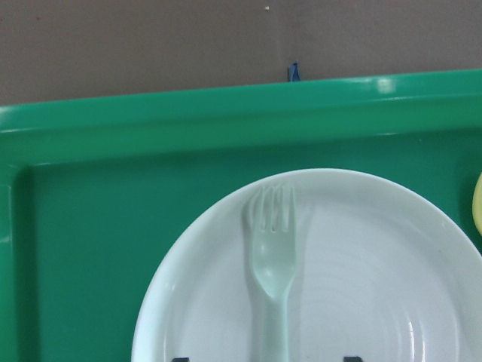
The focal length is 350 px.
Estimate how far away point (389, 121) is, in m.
0.191
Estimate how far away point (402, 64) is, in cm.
21.1
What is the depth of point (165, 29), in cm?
20.6
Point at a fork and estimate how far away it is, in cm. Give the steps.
Position in the image: (273, 235)
Edge pixels: (251, 274), (294, 274)
Span in the image = 294 - 251 = 43 px
Actual span ~ 2.3 cm
Distance = focal length * actual span / span in the image = 350 * 2.3 / 43 = 18.7 cm
